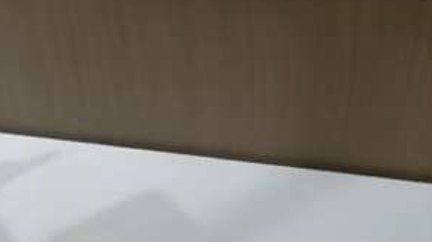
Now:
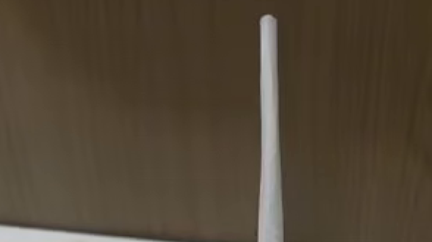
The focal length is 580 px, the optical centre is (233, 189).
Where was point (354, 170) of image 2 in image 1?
[401, 73]
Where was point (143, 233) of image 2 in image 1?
[131, 141]
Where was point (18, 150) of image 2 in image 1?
out of view
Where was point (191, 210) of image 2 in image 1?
[192, 115]
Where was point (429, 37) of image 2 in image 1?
out of view
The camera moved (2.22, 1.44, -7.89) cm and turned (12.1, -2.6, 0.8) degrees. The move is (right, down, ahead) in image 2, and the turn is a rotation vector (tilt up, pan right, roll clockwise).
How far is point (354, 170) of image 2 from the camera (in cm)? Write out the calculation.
Same point in image 1: (401, 73)
Lens distortion: small
Corrected for the turn = (401, 73) rotated by (-12.1, 2.6, -0.8) degrees = (426, 194)
Shift in x = 426 - 354 = 72 px
Pixels from centre = 426 - 233 = 193 px
Depth = (focal length * move right - pixels from centre * move ahead) / shift = (580 * 2.22 - 193 * (-7.89)) / 72 = (1287.6 - (-1522.77)) / 72 = 2810.37 / 72 = 39.0 cm
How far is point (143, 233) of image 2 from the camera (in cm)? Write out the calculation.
Same point in image 1: (131, 141)
Lens distortion: small
Corrected for the turn = (131, 141) rotated by (-12.1, 2.6, -0.8) degrees = (158, 265)
Shift in y = 265 - 233 = 32 px
Pixels from centre = 265 - 189 = 76 px
Depth = (focal length * move down - pixels from centre * move ahead) / shift = (580 * 1.44 - 76 * (-7.89)) / 32 = (835.2 - (-599.64)) / 32 = 1434.84 / 32 = 44.8 cm
